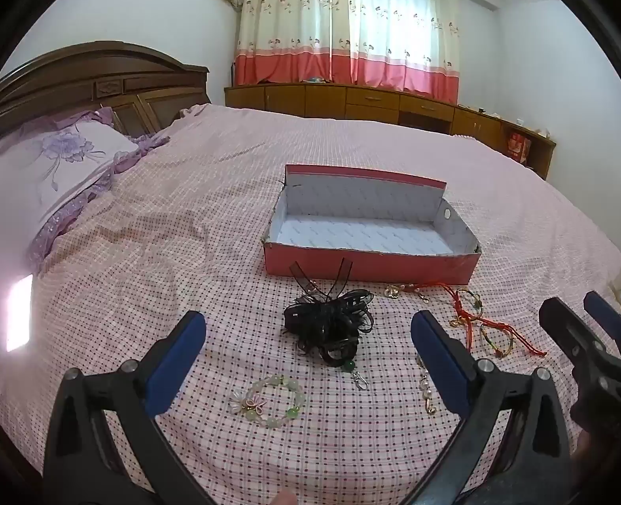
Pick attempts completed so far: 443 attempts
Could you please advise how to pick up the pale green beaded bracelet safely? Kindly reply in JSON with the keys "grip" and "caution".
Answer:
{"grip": "pinch the beaded band gently from both sides", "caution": "avoid pulling or squeezing the charm"}
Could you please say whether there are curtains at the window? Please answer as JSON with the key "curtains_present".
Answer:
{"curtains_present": "yes"}
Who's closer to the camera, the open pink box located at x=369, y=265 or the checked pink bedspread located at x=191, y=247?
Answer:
the open pink box
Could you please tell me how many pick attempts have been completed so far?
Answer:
443 attempts
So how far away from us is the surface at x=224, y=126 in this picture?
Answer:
roughly 87.8 cm
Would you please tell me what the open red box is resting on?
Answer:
On the bed
